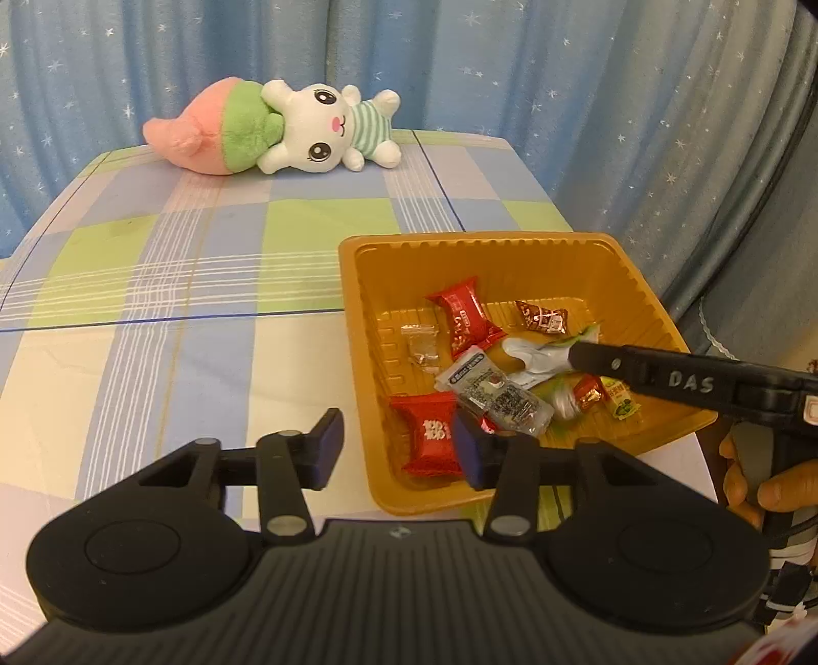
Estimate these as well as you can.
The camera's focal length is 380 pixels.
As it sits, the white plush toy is 0.109 m tall.
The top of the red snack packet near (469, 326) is 0.040 m above the table.
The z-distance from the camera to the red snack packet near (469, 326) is 0.303 m.
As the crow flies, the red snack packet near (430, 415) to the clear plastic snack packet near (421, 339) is 0.078 m.
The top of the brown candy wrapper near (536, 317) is 0.021 m above the table.
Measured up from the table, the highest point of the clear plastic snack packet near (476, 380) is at 0.026 m.
